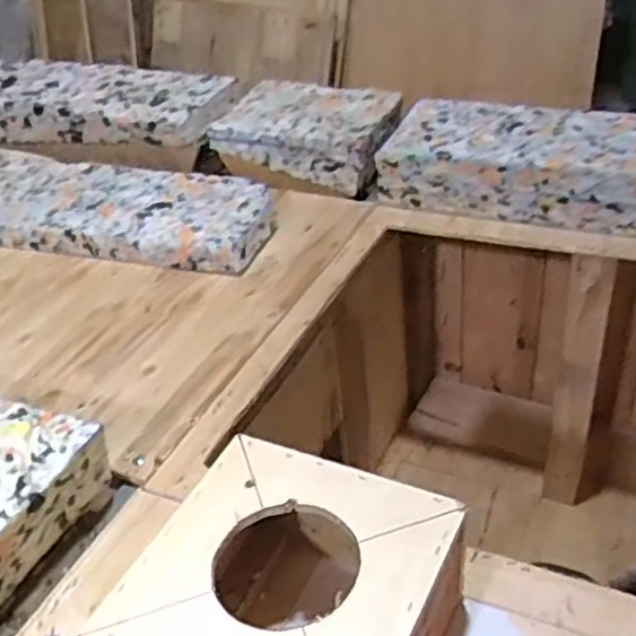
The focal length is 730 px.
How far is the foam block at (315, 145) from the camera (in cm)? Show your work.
Edges: (209, 124), (381, 145)
True span ≈ 24.7 cm
Apparent span = √((381 - 209)² + (145 - 124)²) = 173 px
Depth = focal length × true span / apparent span = 730 × 24.7 / 173 = 104.2 cm
